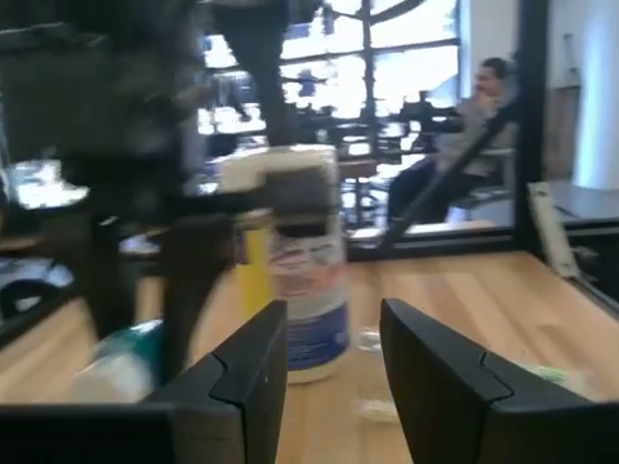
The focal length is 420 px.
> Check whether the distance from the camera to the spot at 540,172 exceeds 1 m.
no
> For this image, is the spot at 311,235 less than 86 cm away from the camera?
yes
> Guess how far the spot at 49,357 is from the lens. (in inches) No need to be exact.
19 in
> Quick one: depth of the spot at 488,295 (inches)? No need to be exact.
21 in
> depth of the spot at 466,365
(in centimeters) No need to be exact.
7 cm
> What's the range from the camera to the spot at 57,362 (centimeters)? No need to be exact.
47 cm
